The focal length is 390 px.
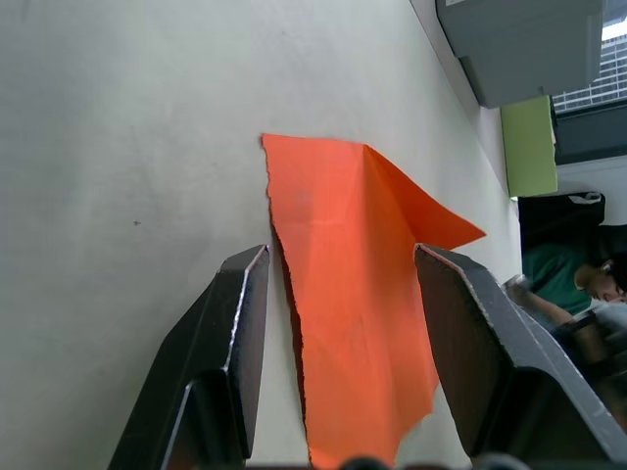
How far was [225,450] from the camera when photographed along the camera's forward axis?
0.07m

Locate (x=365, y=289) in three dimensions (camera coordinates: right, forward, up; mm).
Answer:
(22, 165, -24)

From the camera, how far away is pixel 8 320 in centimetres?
6.5

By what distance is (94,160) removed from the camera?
0.08 m

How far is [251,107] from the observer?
0.399 feet

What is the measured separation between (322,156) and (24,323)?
0.363 ft

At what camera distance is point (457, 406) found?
73 mm

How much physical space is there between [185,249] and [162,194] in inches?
0.58

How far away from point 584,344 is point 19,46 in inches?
9.87

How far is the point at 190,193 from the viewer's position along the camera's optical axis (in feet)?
0.33

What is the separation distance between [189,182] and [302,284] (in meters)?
0.05

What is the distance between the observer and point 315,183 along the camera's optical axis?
14.4 cm

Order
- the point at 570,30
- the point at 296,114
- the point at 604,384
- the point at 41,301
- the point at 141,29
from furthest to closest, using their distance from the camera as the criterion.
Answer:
the point at 570,30 > the point at 604,384 > the point at 296,114 > the point at 141,29 > the point at 41,301

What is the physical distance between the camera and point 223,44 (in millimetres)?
114

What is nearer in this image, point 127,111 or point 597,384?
point 127,111

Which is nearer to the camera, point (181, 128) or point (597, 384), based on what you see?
point (181, 128)

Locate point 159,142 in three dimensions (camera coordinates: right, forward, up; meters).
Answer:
(-0.037, 0.093, 0.022)

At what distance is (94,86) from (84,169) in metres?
0.02

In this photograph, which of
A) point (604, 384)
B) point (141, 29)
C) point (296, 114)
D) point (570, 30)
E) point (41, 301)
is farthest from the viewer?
point (570, 30)

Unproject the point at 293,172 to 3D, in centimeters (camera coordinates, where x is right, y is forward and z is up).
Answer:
(-0.7, 13.4, 2.1)

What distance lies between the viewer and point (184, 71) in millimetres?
101

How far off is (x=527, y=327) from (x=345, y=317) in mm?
89

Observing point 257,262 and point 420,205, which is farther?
point 420,205
